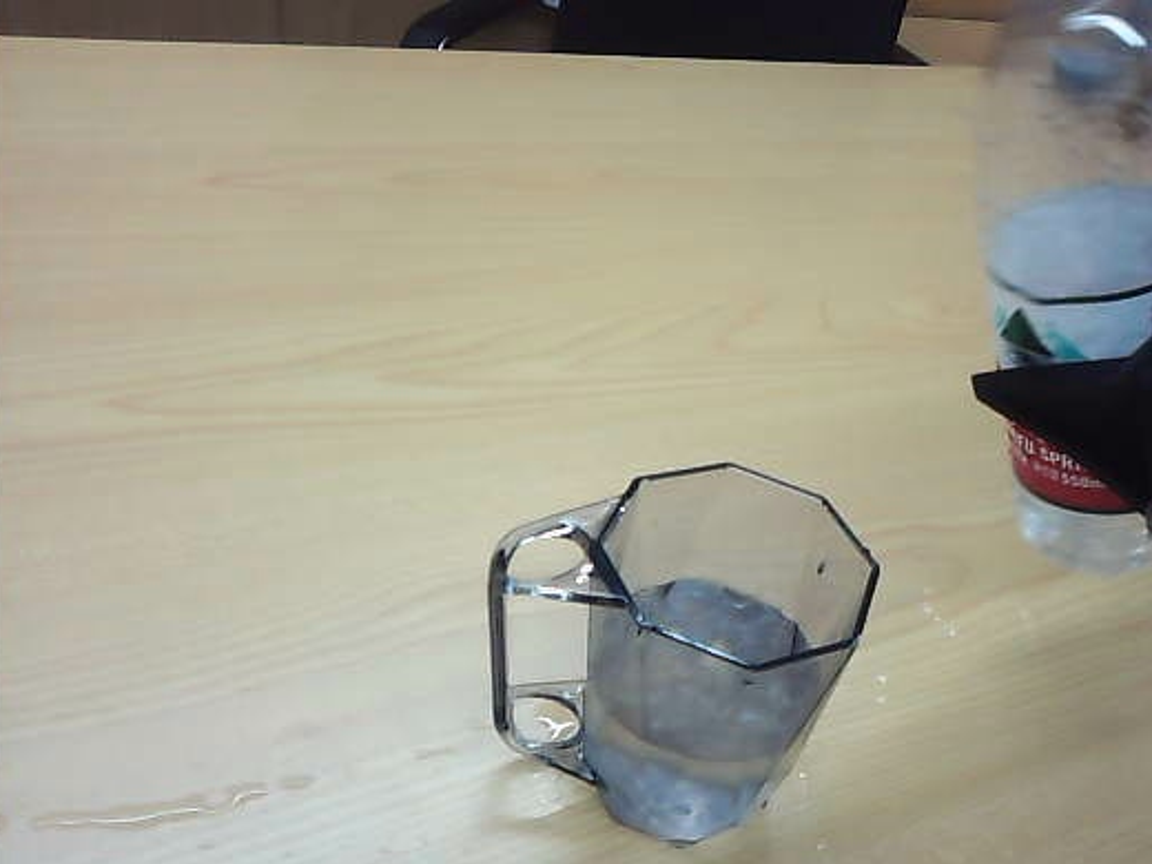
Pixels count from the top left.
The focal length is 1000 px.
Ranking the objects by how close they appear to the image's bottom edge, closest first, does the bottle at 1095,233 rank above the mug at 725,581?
no

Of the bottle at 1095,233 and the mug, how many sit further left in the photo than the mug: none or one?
none

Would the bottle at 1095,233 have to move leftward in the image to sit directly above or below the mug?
yes

